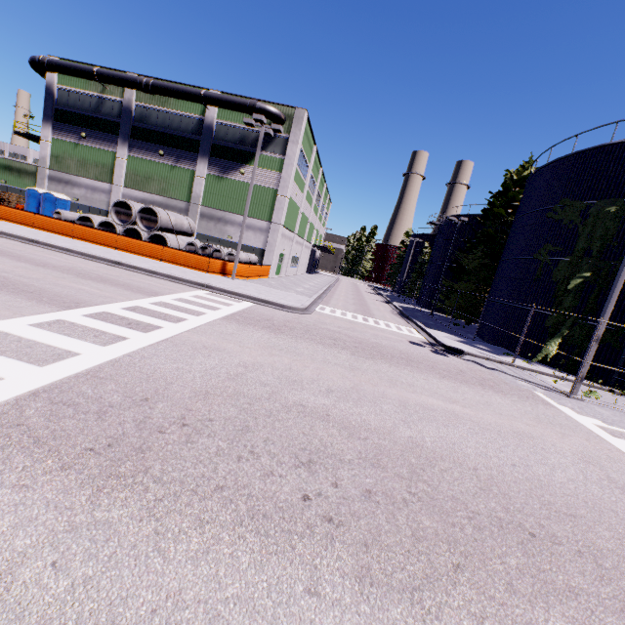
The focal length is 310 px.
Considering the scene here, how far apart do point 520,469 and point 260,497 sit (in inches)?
200

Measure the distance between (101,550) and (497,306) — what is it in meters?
24.3

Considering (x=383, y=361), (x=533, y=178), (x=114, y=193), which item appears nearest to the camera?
(x=383, y=361)

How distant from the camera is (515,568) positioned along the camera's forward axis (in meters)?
3.60

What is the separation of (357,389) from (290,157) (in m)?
25.7

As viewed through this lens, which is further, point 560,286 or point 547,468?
point 560,286

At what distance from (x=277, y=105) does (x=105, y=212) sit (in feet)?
64.3

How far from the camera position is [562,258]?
17578 mm

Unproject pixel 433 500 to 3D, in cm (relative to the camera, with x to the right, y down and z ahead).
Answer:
(171, 266, 442)

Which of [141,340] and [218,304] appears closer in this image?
[141,340]

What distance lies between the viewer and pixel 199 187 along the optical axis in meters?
29.2

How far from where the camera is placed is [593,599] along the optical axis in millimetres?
3455

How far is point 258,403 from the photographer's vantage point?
5914 millimetres

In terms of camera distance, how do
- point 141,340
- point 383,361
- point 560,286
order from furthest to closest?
point 560,286 → point 383,361 → point 141,340

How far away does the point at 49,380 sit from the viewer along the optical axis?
502 centimetres

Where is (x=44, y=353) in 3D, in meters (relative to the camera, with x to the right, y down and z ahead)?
(-5.01, 0.76, 5.84)

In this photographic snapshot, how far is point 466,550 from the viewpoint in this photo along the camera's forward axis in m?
3.69

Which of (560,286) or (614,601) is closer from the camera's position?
(614,601)

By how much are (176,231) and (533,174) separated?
27.5 m

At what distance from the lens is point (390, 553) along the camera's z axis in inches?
134

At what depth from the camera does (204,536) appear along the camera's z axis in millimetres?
3076

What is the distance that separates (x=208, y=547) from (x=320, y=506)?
1382mm

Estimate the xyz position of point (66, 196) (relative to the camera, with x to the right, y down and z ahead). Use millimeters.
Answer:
(-23836, -11231, 30328)
